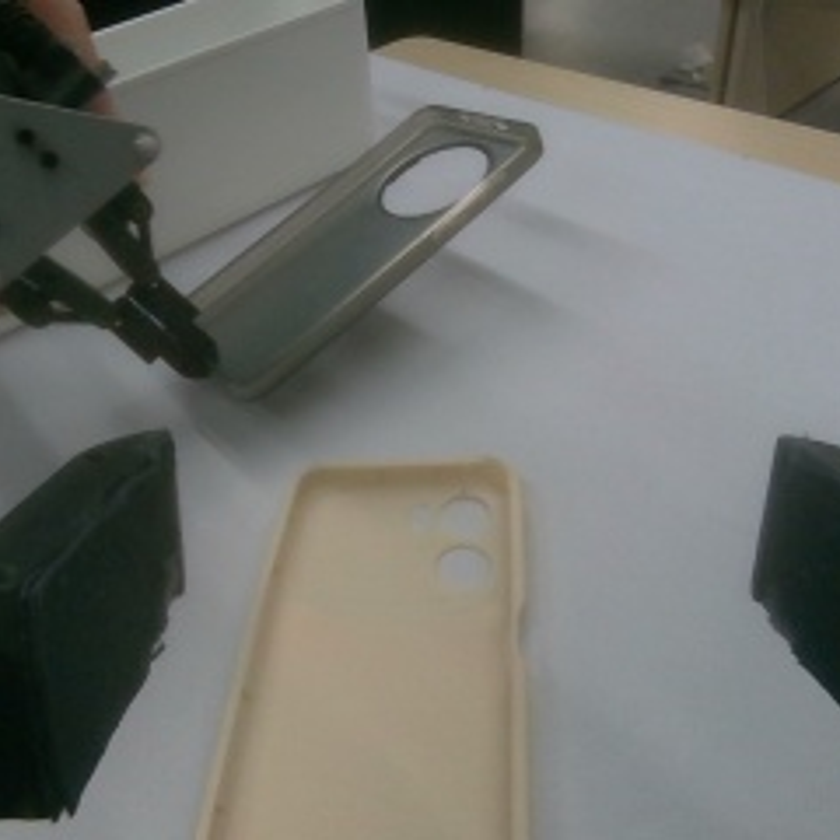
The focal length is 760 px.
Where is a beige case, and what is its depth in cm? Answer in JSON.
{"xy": [376, 726], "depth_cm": 21.1}
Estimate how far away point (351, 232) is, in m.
0.338
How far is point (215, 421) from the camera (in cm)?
31.6
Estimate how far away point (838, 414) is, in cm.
27.2
